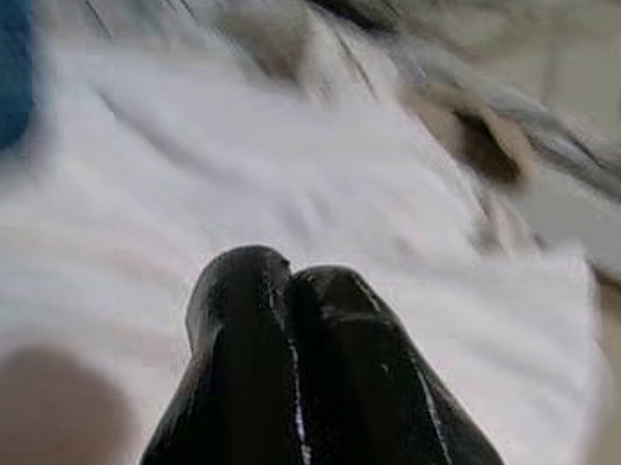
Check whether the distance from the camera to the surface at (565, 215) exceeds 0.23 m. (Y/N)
Y
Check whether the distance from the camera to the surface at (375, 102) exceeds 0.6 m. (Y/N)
N
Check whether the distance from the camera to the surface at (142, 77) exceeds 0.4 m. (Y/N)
N
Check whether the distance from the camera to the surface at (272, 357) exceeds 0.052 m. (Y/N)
Y
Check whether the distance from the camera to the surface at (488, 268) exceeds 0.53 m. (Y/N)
N
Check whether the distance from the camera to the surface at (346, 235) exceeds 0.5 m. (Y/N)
N
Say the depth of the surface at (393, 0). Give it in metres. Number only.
0.911
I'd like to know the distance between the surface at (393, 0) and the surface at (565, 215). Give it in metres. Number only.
0.537
